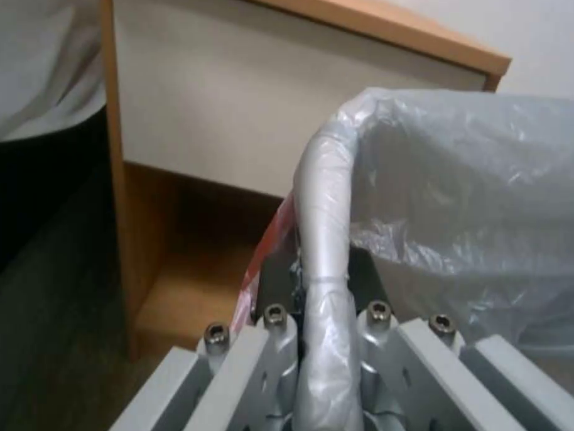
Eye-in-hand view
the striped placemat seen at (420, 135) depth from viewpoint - No striped placemat in view.
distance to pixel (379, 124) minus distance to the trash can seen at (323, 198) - 2.3 centimeters.
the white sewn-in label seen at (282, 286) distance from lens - No white sewn-in label in this image.
